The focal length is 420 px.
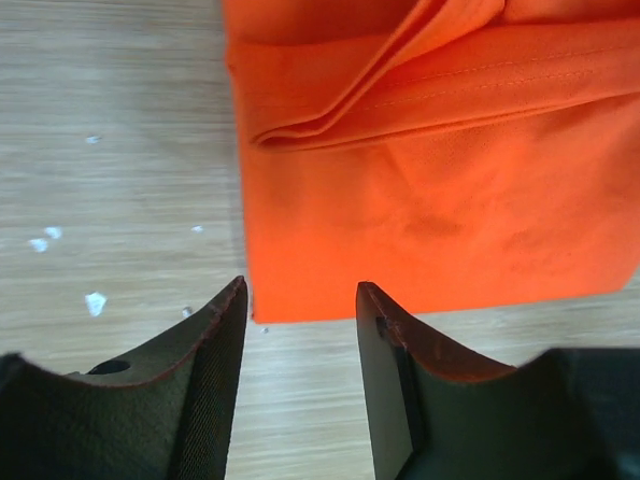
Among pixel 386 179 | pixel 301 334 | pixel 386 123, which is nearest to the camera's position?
pixel 386 123

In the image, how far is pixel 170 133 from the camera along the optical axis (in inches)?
7.01

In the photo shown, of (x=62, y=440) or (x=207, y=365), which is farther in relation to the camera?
(x=207, y=365)

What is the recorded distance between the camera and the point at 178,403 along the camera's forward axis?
6.3 centimetres

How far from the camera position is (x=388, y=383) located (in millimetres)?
90

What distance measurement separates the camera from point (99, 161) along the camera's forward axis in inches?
7.07

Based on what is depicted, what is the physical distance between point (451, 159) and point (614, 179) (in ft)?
0.29

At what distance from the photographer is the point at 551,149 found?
0.19m

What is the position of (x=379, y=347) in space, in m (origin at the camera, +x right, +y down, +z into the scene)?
(0.014, 0.025, 0.101)

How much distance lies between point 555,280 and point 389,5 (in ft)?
0.55

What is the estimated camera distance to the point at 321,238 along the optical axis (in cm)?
19.4

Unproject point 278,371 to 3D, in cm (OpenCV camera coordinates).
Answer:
(-2.7, 8.4, 26.9)

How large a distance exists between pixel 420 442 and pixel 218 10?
0.516 ft

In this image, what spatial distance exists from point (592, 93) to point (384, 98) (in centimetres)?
7.6

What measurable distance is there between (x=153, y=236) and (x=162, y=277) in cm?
2.5

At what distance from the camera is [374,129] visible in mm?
140

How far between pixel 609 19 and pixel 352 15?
9.5cm

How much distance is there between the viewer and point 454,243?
20.4 cm

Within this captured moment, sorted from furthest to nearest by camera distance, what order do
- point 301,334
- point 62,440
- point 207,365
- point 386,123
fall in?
point 301,334
point 386,123
point 207,365
point 62,440

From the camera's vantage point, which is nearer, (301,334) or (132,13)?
(132,13)

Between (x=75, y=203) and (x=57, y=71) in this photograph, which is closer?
(x=57, y=71)

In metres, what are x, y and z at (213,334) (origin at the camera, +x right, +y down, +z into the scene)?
(-0.024, 0.021, 0.093)

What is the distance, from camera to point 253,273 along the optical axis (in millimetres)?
202
